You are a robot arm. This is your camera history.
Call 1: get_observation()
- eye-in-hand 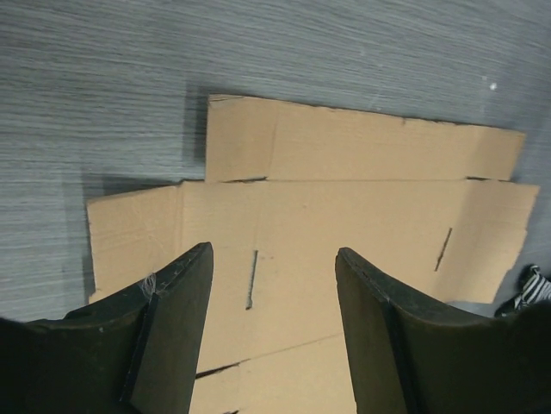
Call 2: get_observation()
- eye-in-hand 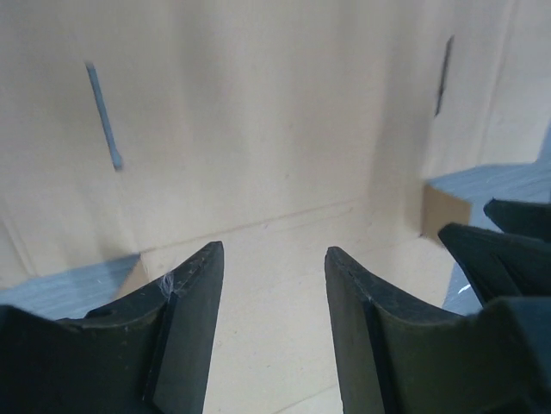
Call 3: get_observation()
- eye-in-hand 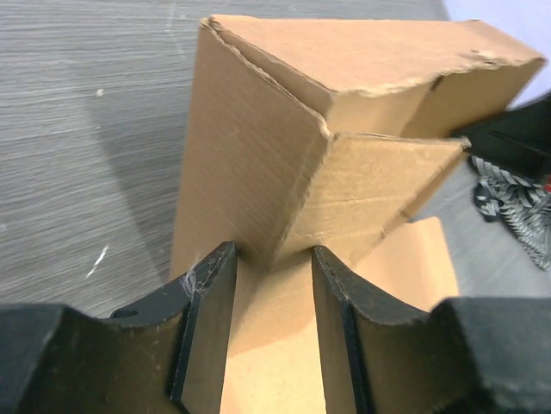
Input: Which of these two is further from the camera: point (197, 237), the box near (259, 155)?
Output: point (197, 237)
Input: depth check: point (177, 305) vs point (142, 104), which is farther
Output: point (142, 104)
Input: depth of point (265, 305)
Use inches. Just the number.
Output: 6.9
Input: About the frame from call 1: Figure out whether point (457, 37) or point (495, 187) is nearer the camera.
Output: point (457, 37)
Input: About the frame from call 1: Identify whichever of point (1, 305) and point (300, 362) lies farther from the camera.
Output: point (300, 362)
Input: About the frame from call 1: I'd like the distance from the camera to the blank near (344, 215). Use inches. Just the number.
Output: 12.3
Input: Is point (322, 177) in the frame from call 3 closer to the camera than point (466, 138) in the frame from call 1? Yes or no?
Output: yes
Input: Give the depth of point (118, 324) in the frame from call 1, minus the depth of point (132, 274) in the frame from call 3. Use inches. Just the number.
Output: -6.7
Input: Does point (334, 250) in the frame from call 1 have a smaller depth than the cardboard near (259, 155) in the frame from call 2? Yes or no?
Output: no
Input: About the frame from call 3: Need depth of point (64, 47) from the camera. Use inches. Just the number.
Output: 9.4
